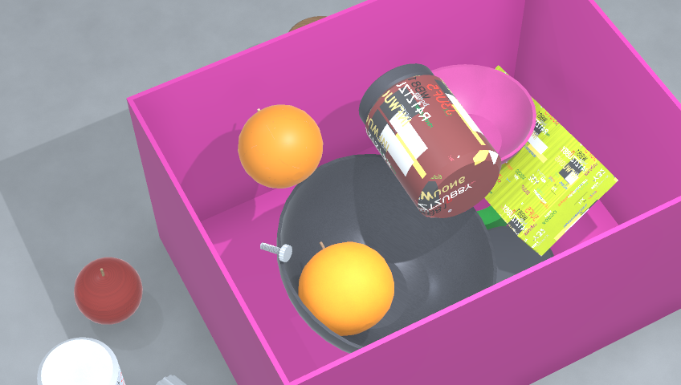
Depth of the jar seen at (429, 141) from the viewer in feet? A rough figure will do.
Answer:
Depth: 4 feet.
Estimate how far from the lens the surface at (328, 101) is. Measure in feet. A rough figure will do.
Answer:
Roughly 4 feet.
Identify whichever of the bolt seen at (280, 251) and the surface at (512, 14) lies farther from the camera.
Answer:
The surface at (512, 14) is the more distant one.
